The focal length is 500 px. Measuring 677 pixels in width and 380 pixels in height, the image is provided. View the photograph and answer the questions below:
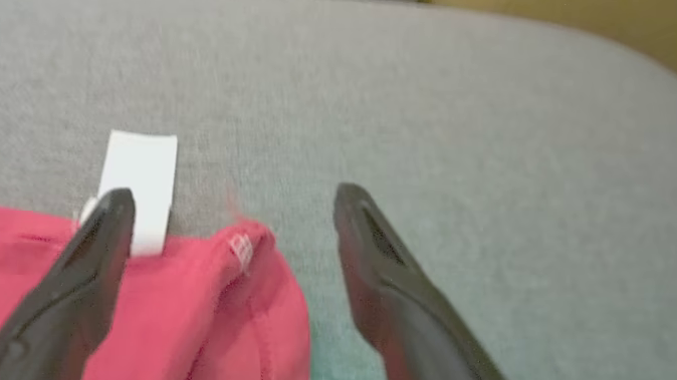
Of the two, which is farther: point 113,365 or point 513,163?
point 513,163

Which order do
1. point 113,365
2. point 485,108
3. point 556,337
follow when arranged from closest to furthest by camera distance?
point 113,365 → point 556,337 → point 485,108

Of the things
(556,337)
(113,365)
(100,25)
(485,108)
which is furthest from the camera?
(485,108)

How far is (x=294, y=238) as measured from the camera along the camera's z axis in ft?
0.574

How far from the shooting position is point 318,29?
260 mm

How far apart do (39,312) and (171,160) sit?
0.113m

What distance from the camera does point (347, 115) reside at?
0.721 feet

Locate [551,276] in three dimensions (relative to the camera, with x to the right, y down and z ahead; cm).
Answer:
(7.5, 3.1, 20.1)

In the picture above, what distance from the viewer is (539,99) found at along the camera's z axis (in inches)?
10.68

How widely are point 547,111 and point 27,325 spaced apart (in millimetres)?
254

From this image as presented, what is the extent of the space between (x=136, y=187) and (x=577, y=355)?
0.158m

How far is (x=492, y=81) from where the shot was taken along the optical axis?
0.269 meters

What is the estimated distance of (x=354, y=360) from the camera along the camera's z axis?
158 millimetres

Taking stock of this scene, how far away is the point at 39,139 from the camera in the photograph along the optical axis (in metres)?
0.165

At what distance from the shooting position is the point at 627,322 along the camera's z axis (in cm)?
20.0

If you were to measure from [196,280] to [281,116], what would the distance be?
0.089 m

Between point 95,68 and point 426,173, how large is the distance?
145mm

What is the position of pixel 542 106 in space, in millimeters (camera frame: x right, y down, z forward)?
(98, -41, 267)

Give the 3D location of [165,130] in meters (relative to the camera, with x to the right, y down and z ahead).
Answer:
(-0.067, -0.023, 0.185)

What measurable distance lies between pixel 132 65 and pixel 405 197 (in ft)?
0.417

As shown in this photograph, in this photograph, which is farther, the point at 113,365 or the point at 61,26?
the point at 61,26

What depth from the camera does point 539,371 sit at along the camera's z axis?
0.177 m

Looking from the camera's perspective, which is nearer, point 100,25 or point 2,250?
point 2,250
